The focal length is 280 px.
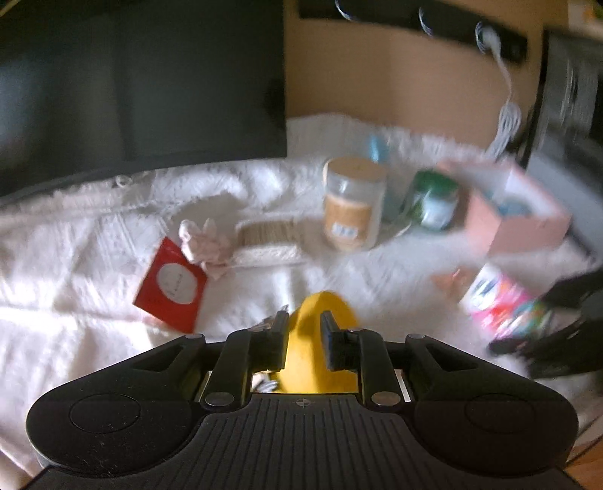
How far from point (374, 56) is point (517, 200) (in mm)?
383

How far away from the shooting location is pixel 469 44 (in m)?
0.373

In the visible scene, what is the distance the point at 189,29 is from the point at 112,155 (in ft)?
0.751

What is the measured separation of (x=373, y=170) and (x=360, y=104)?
0.248 meters

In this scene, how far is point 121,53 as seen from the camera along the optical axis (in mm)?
274

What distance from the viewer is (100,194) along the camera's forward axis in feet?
1.174

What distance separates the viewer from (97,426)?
0.042 metres

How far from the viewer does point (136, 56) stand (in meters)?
0.283

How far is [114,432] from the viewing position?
0.042 metres

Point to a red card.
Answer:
[172, 286]

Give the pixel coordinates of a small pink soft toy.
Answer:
[201,241]

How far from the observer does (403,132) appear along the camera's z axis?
0.488m

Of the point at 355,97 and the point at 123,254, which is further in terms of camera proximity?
the point at 355,97

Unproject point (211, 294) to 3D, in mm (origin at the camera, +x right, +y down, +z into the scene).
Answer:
(-88, 43, 263)

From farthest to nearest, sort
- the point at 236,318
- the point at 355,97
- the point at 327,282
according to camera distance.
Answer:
the point at 355,97, the point at 327,282, the point at 236,318

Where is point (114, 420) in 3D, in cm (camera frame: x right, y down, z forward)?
(-4.3, 3.9, 4.5)

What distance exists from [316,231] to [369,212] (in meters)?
0.076

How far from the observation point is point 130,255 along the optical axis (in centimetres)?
26.7

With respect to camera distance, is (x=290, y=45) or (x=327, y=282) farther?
(x=290, y=45)
